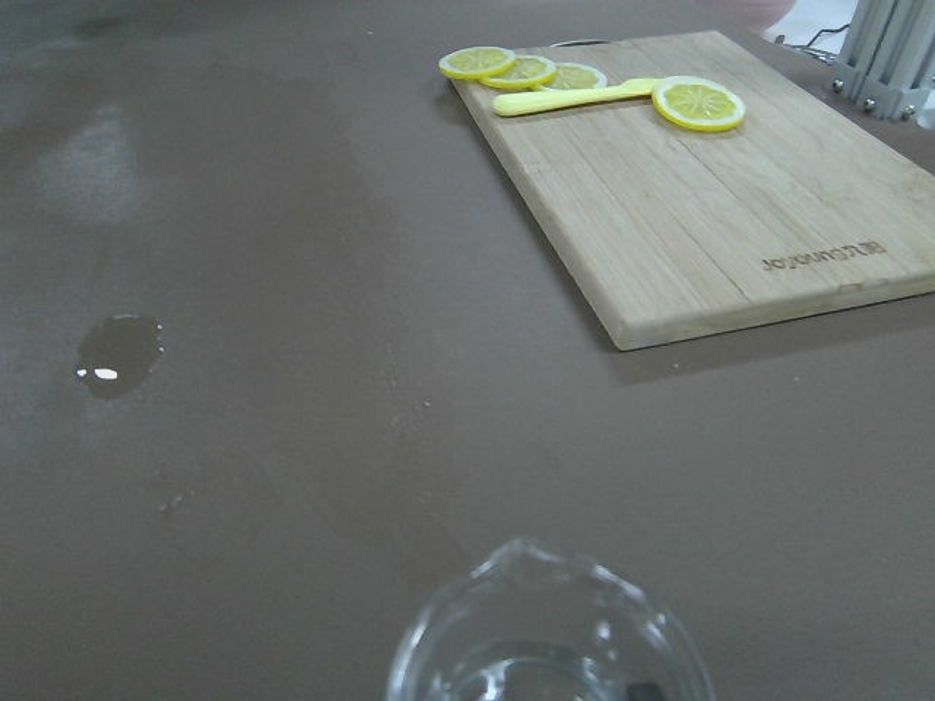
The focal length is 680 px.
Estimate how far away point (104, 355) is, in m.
0.308
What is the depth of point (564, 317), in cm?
33.1
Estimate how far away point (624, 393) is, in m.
0.296
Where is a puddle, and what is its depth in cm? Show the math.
Pixel: (119, 351)
Opposite edges: (86, 385), (154, 318)
Size in the image = sqrt((154 - 86)^2 + (385 - 318)^2) = 95 px
True size ≈ 4.5 cm
Distance = focal length * true size / size in the image = 680 * 4.5 / 95 = 32.2 cm
